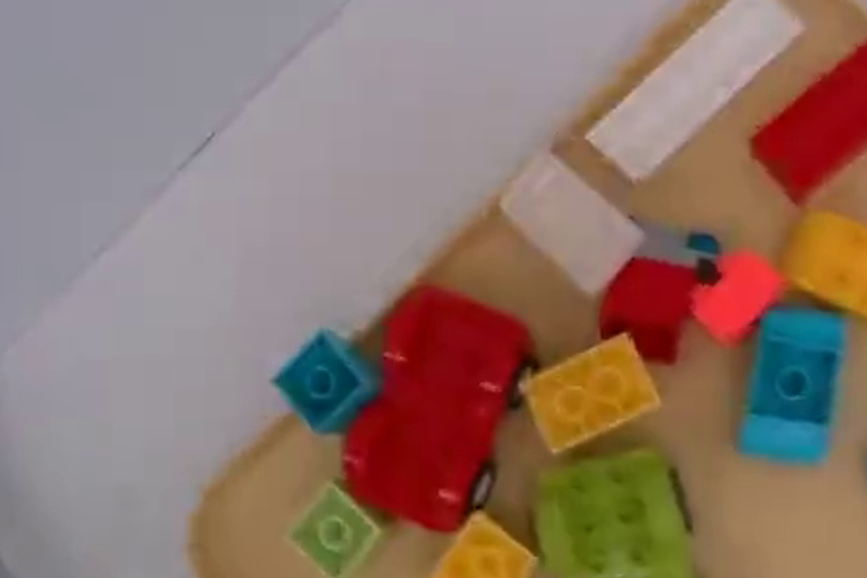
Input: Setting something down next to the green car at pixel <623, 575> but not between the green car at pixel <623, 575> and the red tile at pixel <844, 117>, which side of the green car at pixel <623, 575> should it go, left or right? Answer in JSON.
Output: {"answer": "left"}
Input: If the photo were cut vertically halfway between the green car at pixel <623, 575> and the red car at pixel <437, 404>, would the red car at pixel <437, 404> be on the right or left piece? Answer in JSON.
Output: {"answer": "left"}
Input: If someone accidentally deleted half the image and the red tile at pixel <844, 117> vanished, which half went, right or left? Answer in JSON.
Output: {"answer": "right"}
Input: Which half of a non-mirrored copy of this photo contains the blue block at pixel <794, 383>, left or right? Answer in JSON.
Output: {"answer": "right"}
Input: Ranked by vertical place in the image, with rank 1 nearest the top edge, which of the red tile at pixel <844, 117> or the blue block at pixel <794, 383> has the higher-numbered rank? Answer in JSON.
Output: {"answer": "the blue block"}
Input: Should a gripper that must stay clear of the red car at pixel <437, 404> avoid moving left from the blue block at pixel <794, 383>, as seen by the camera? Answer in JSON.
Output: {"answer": "yes"}
